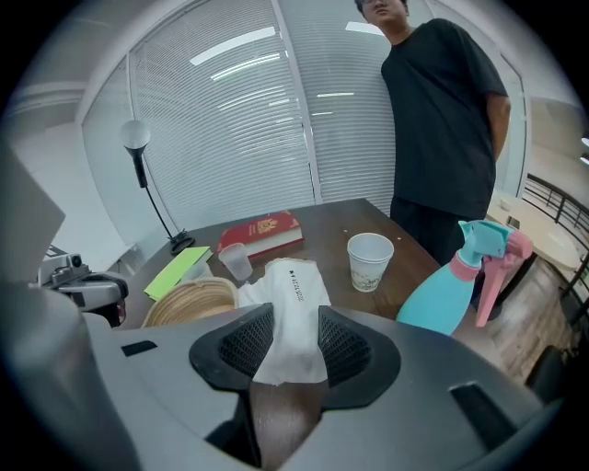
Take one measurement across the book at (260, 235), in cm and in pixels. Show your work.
Actual size ~ 26.3 cm
Edges: (216, 250), (298, 223)
Apparent size = sqrt((298 - 216)**2 + (250 - 223)**2) = 86 px
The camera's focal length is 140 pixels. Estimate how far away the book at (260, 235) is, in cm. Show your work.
Distance = focal length * actual size / apparent size = 140 * 26.3 / 86 = 42.8 cm
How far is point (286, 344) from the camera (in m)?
0.100
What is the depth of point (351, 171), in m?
0.678
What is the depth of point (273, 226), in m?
0.440
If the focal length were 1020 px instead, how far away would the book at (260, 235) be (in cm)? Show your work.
Distance = focal length * actual size / apparent size = 1020 * 26.3 / 86 = 311.9 cm
